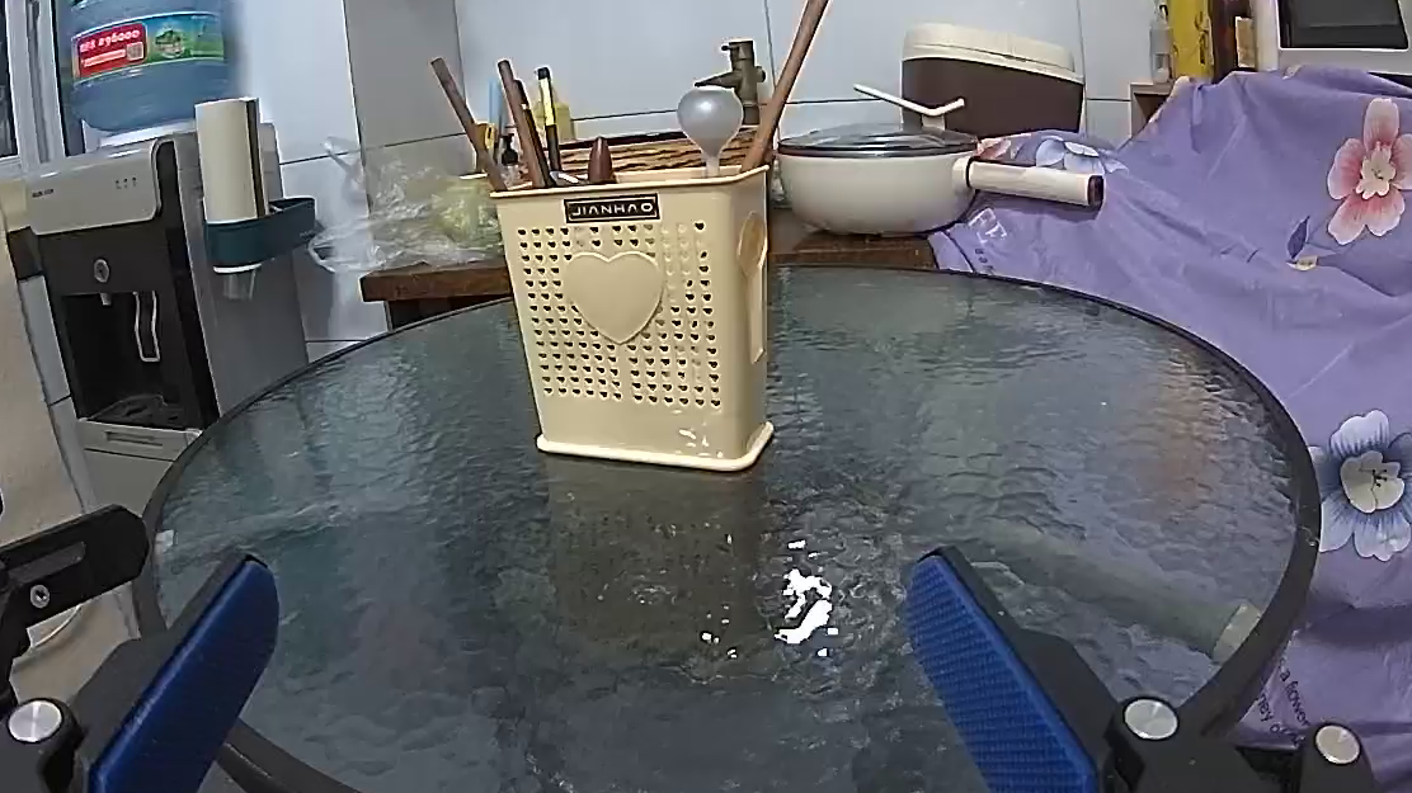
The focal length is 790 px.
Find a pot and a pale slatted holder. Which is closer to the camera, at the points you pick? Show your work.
Pot: at (860, 182), depth ≈ 91.0 cm
Pale slatted holder: at (635, 279), depth ≈ 39.7 cm
Comparison: 39.7 < 91.0
Closer to the camera: pale slatted holder
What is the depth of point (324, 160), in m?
1.13
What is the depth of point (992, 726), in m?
0.08
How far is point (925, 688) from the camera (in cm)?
23.1
